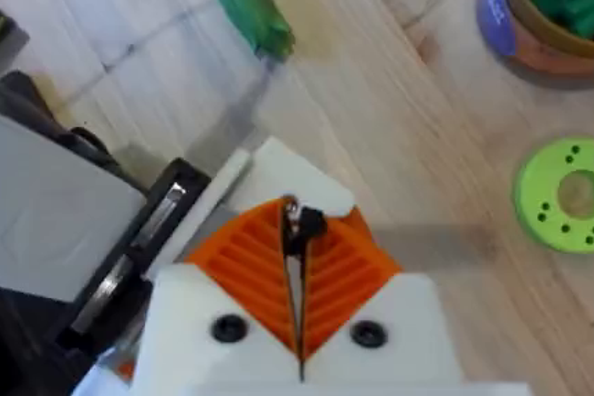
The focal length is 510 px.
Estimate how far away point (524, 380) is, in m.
0.39
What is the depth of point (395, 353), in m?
0.13
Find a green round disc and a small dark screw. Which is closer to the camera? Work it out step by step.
Green round disc: pixel (589, 157), depth ≈ 37.8 cm
Small dark screw: pixel (230, 326), depth ≈ 13.8 cm
Compare the depths: 13.8 < 37.8
Answer: small dark screw
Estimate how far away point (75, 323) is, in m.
0.22
